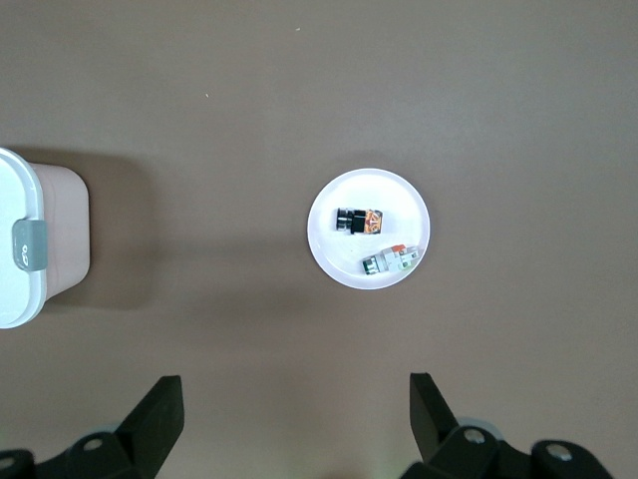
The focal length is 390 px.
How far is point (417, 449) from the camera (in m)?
0.656
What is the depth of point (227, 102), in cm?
58.9
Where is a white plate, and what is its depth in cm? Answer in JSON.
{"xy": [369, 189], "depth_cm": 58.6}
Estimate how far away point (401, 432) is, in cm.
65.3
